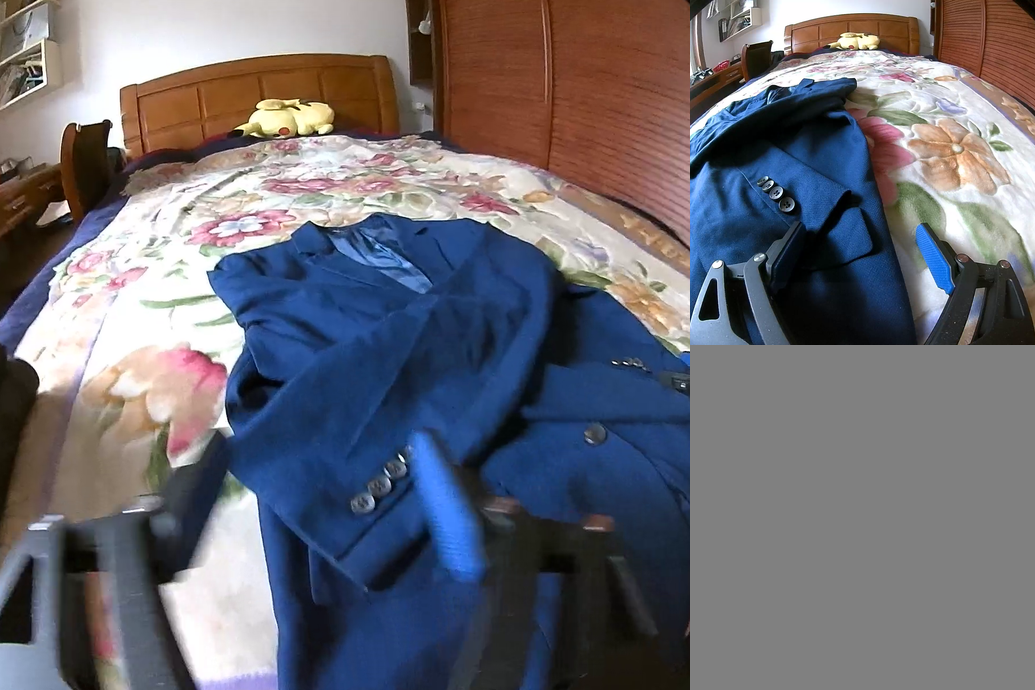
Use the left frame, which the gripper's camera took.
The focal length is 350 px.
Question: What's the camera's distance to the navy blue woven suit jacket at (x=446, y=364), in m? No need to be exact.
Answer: 0.24

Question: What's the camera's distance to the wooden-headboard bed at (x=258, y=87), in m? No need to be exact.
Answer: 1.33

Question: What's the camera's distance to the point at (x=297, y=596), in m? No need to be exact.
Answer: 0.14

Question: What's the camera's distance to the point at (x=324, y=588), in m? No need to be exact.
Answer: 0.14

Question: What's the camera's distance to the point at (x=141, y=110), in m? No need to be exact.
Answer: 1.19

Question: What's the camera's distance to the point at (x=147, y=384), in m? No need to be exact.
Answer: 0.28

